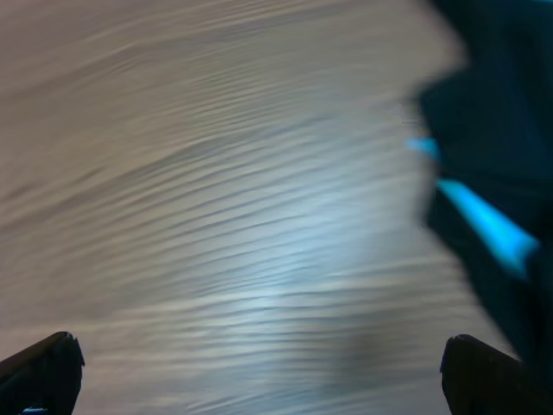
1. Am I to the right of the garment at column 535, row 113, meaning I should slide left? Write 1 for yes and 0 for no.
0
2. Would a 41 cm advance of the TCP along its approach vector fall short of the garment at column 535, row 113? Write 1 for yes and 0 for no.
0
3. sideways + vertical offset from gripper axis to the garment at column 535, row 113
right: 16.8 cm; up: 2.9 cm
